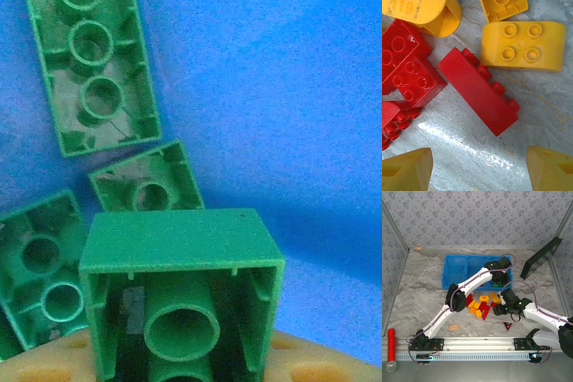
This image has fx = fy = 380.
Question: Give the depth of the spot at pixel (35, 269) relative to the camera.
Answer: 11.4 centimeters

Question: i need the depth for the green lego @ (182, 302)
Answer: 6.6 centimeters

Question: Check the photo: how much farther is the spot at pixel (31, 274) than the spot at pixel (35, 351)?
Answer: 3.8 centimeters

